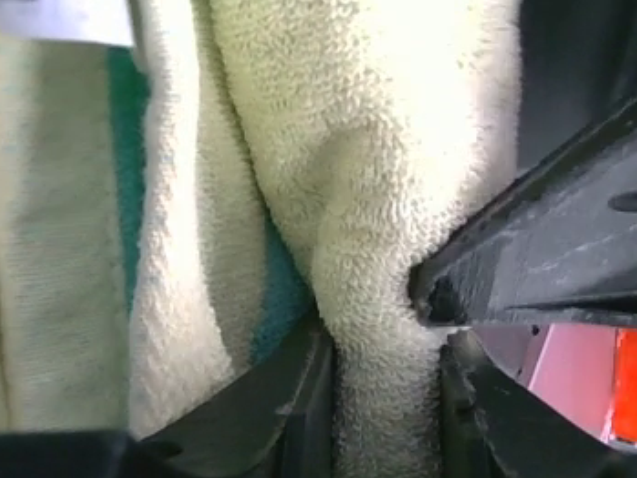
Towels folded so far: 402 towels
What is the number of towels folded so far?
402 towels
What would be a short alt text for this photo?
Black gripper at a pale, fluffy towel
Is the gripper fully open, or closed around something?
It looks closed around a fold of fabric.
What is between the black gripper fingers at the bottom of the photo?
A fold of pale terry cloth
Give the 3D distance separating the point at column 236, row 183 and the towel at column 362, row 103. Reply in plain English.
It comes to 2.8 cm.
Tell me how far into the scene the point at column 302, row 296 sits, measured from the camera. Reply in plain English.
Approximately 14.1 cm.
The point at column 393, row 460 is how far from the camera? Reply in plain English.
11.8 cm, roughly.
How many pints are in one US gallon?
There are 8 pints in one US gallon.
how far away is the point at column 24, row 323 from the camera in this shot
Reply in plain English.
Around 10.8 cm.
